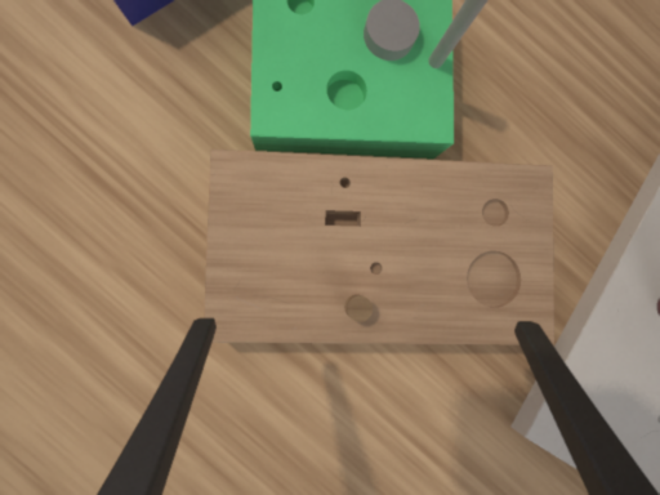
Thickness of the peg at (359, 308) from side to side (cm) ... 1 centimeter
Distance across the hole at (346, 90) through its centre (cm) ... 2 centimeters
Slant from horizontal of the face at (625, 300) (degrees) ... 0°
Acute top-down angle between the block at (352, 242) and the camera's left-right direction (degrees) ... 1°
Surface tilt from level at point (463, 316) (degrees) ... 0°
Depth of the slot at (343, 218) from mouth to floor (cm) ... 1 centimeter
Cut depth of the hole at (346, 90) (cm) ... 1 centimeter
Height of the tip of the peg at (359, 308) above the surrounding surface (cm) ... 1 centimeter
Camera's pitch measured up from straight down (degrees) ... 6°
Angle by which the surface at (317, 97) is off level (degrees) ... 0°
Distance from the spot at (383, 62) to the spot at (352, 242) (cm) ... 8 centimeters
